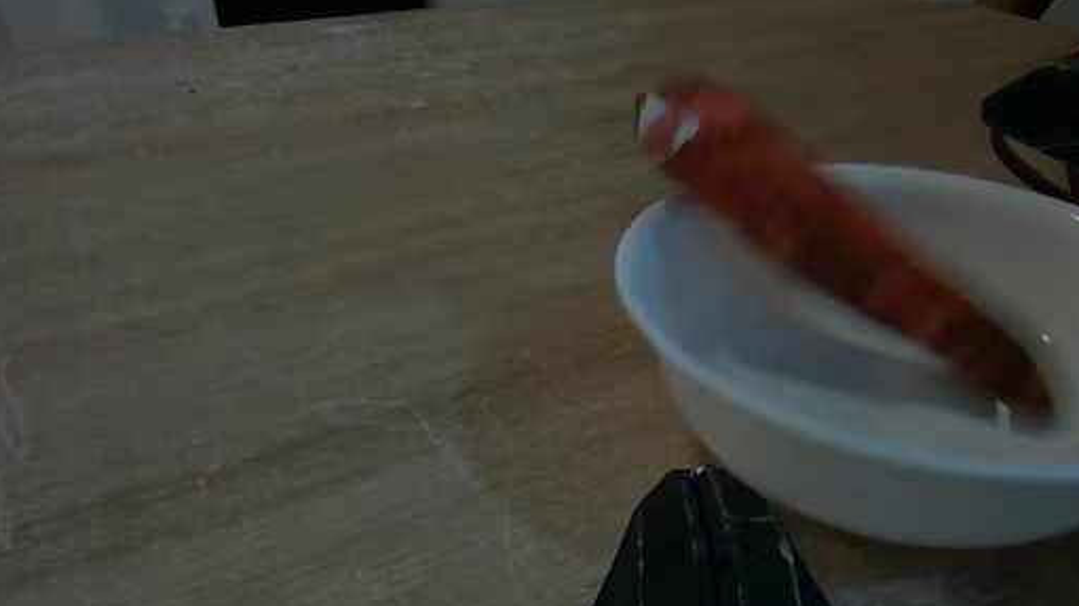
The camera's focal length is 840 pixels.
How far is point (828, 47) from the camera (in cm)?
60.2
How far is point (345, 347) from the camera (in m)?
0.266
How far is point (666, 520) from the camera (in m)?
0.092
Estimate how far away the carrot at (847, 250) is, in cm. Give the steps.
True size ≈ 14.6 cm
Edge pixels: (653, 95), (1050, 413)
Apparent size = sqrt((1050 - 653)^2 + (413 - 95)^2) = 509 px
Distance from the camera = focal length * true size / apparent size = 840 * 14.6 / 509 = 24.1 cm
